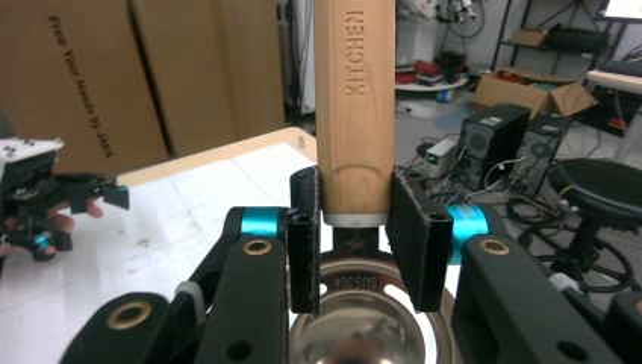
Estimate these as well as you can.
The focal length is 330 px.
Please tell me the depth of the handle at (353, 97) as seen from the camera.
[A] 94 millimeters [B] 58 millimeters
A
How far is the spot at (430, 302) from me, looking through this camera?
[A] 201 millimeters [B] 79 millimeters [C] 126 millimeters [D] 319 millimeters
B
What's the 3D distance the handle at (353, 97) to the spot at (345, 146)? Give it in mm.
14 millimeters.
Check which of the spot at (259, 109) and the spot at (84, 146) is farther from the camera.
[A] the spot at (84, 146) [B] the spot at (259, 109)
B
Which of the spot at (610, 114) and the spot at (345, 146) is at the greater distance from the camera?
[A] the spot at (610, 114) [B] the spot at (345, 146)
A
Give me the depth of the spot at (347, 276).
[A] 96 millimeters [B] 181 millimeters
A
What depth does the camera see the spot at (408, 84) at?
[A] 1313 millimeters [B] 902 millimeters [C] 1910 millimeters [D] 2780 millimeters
D
